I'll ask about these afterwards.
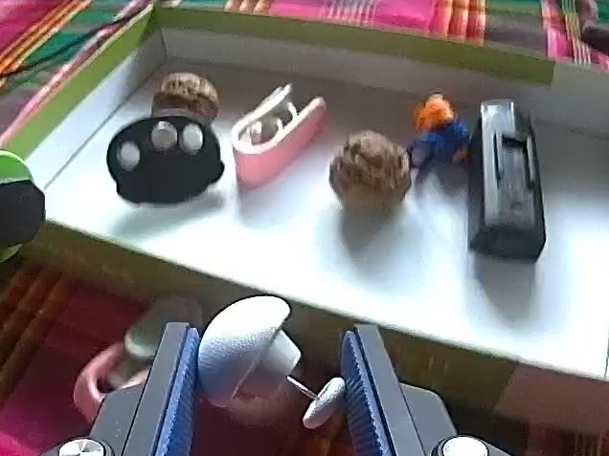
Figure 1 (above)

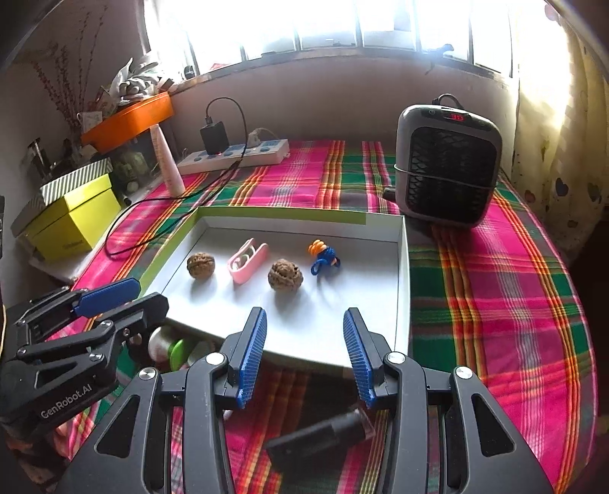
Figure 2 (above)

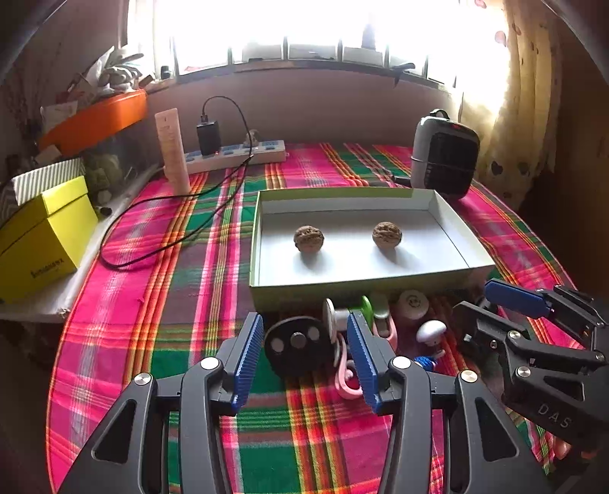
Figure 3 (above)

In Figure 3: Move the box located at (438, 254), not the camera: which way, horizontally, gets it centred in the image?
left
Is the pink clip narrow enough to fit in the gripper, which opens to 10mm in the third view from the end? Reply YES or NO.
NO
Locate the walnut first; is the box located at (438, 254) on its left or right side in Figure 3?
right
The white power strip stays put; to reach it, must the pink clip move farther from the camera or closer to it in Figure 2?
farther
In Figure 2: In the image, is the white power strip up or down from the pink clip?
up
